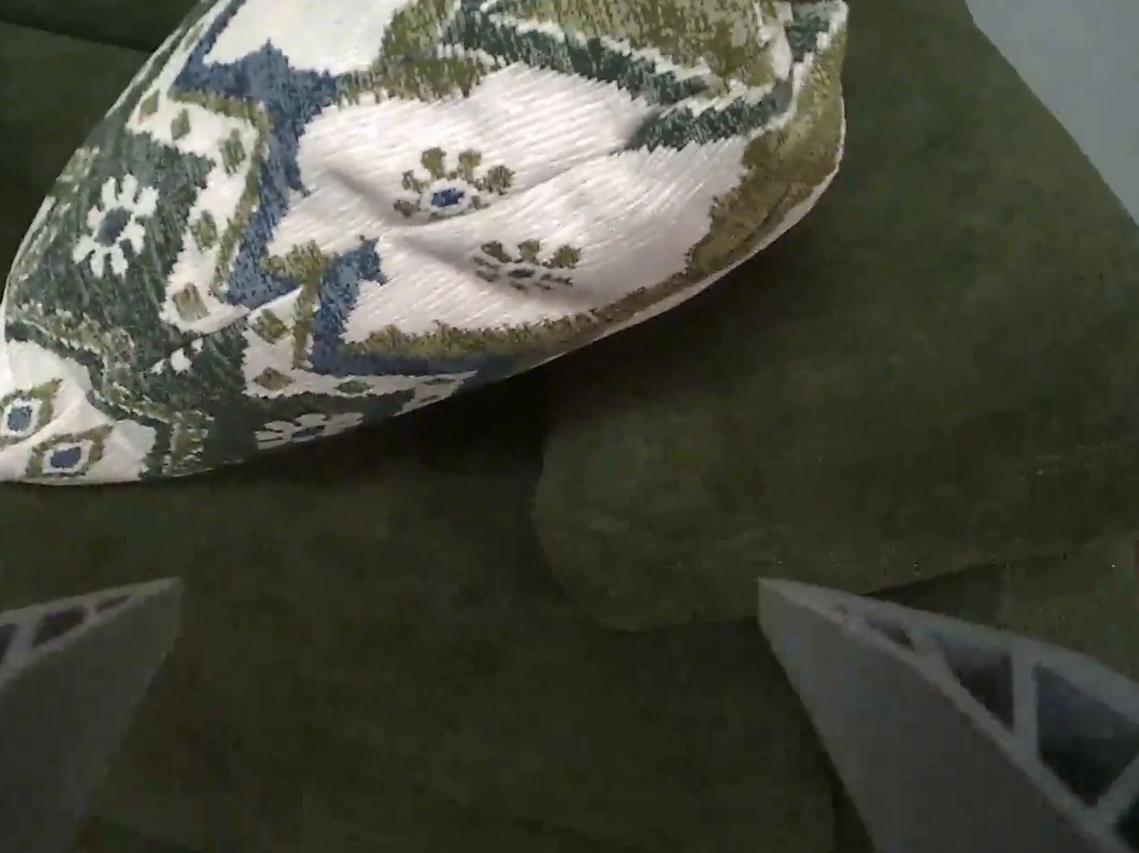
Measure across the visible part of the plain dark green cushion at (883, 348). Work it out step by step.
Actual size ≈ 29.0 cm
Edges: (577, 597), (1098, 175)
Apparent size = √((1098 − 577)² + (597 − 175)²) = 670 px
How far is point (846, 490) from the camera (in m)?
0.32
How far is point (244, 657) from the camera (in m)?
0.41
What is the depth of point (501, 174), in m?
0.24
